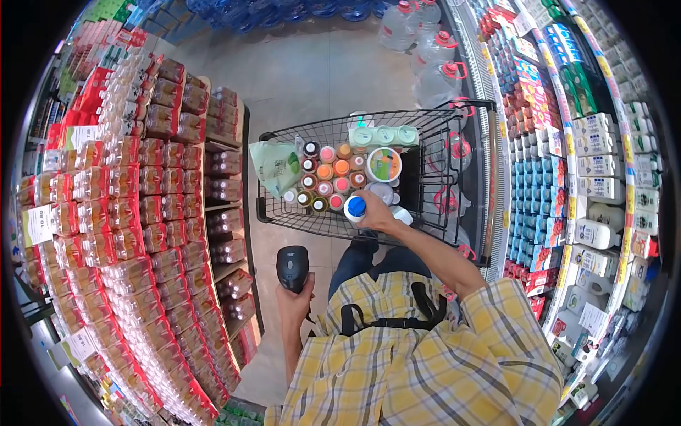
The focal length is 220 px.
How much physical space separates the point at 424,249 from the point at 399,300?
0.12m

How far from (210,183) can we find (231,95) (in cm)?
60.0

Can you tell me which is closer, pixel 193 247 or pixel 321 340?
pixel 321 340

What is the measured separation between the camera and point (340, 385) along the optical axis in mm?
239

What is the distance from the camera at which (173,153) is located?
703mm

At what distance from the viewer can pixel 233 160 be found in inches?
46.66

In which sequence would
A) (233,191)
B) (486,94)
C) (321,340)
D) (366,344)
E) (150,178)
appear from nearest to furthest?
(366,344) < (321,340) < (150,178) < (486,94) < (233,191)

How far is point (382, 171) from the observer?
2.297ft

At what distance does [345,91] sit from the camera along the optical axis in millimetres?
1285

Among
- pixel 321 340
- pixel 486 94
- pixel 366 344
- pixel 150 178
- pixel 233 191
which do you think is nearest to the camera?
pixel 366 344

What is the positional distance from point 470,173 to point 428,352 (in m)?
1.08

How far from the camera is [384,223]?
1.755 feet

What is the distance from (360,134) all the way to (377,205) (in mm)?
268

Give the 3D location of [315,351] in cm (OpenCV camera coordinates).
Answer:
(-5.3, 24.5, 35.7)

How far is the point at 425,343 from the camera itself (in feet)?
0.89

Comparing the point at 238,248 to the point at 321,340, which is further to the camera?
the point at 238,248

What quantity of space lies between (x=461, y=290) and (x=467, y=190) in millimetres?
923

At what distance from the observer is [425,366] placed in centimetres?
22.8

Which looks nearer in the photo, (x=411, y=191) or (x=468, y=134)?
(x=411, y=191)

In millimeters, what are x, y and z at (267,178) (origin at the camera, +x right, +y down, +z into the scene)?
(-262, -150, 714)

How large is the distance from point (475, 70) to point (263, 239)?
175.8 centimetres

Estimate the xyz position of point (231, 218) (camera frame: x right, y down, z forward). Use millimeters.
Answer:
(-678, -18, 1205)

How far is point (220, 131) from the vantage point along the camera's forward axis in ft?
3.54
